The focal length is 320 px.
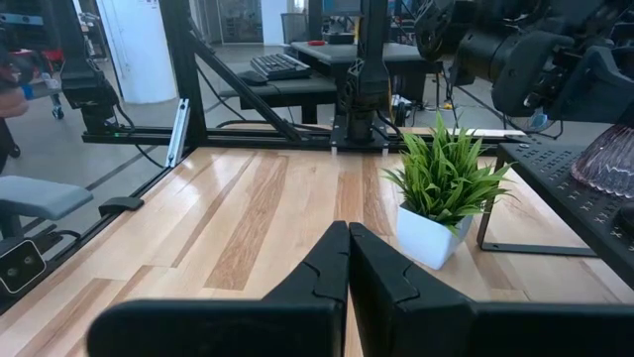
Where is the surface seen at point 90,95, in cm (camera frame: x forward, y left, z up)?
(66.1, 46.9, 17.3)

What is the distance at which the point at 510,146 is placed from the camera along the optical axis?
0.34 meters

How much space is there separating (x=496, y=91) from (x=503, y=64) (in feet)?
0.08

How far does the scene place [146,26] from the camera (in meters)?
3.30

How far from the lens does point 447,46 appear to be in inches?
13.82

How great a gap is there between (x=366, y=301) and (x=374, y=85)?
1.874 feet

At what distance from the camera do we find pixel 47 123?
3.21m

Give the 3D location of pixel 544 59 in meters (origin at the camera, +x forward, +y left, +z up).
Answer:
(0.233, -0.166, 0.087)

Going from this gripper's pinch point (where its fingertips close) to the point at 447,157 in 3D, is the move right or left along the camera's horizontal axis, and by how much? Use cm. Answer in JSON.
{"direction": "right", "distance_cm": 11.7}

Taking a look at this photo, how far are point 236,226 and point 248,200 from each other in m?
0.07

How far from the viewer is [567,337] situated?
0.116ft

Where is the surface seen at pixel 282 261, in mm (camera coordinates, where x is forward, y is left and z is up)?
(376, 40, -96)

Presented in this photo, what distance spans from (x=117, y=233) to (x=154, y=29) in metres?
3.63

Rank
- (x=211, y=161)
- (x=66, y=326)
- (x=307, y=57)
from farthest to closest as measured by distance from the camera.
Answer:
(x=307, y=57) > (x=211, y=161) > (x=66, y=326)

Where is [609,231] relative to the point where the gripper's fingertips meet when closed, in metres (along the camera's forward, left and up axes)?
(0.096, -0.178, -0.015)

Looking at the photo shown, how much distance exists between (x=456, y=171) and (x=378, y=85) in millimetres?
345

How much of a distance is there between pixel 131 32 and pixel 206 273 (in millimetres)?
3788

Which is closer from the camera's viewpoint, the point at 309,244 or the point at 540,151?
the point at 540,151

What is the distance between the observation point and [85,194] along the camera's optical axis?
0.63 metres

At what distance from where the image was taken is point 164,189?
52.4 cm

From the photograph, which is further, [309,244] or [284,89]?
[284,89]

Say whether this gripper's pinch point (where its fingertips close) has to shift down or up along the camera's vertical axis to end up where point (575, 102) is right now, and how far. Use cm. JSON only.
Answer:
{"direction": "up", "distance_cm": 7.7}

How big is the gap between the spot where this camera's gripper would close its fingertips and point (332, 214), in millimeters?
352

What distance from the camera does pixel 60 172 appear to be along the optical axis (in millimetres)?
2258

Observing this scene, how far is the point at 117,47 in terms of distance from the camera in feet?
10.87

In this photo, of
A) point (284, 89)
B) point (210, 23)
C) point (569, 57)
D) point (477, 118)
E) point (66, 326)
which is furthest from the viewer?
point (210, 23)

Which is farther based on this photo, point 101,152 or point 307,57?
point 101,152
